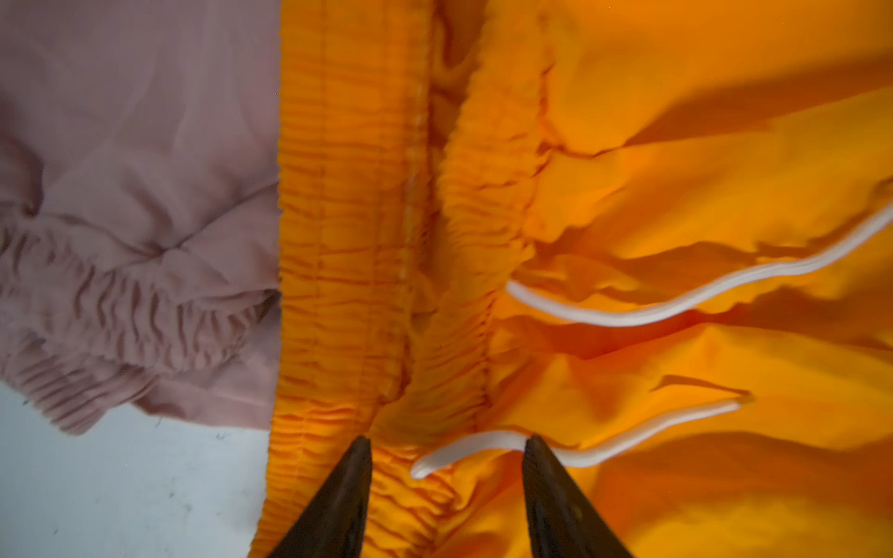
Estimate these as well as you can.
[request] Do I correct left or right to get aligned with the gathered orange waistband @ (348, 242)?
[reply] Left.
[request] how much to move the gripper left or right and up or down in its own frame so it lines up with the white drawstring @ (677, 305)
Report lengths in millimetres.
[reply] Right: 92 millimetres, up: 22 millimetres.
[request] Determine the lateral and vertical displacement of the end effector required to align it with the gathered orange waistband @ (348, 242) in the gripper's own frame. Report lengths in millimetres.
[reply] Left: 31 millimetres, up: 49 millimetres.
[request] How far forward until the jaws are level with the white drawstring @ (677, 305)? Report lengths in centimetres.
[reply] 4 centimetres.
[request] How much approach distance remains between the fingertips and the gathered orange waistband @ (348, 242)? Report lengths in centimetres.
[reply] 4 centimetres.
